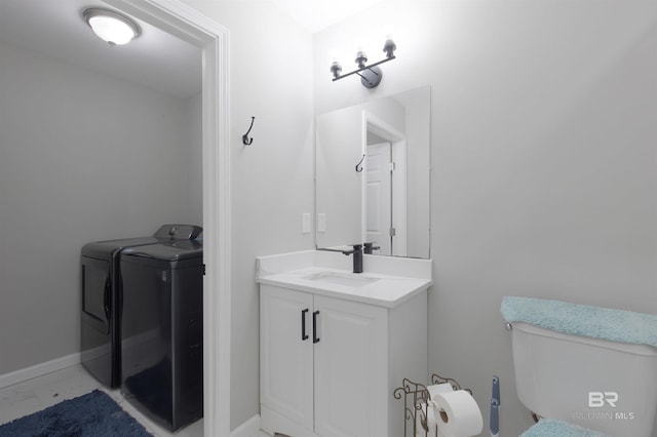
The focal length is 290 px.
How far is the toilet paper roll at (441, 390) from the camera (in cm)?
125.1
